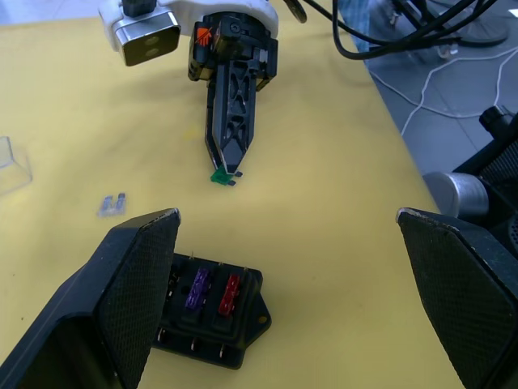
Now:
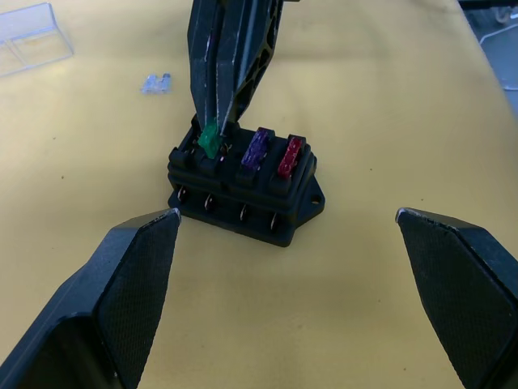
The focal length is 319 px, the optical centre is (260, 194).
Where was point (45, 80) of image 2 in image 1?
[6, 210]
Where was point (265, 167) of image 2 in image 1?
[210, 300]
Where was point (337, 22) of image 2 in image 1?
[275, 122]
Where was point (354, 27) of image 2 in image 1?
[290, 126]
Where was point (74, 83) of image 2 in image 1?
[34, 211]
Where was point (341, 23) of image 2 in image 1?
[279, 124]
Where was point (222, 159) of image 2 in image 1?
[169, 299]
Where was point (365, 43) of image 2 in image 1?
[301, 142]
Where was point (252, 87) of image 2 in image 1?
moved
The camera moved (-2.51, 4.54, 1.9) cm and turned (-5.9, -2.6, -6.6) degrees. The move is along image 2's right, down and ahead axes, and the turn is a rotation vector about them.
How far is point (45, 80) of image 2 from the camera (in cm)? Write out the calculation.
In image 1: (6, 210)
Lens distortion: too large to triangulate
Depth ≈ 21.4 cm
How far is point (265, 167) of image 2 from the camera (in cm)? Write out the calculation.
In image 1: (210, 300)
Lens distortion: small
With the camera's turn undone = (210, 300) rotated by (5.9, 2.6, 6.6) degrees = (216, 259)
Disparity in y = 259 − 167 = 92 px
Pixels from centre = 259 − 194 = 65 px
Depth = (focal length × move down − pixels from centre × move ahead) / disparity = (319 × 4.54 − 65 × 1.9) / 92 = (1448.26 − 123.5) / 92 = 1324.76 / 92 = 14.4 cm
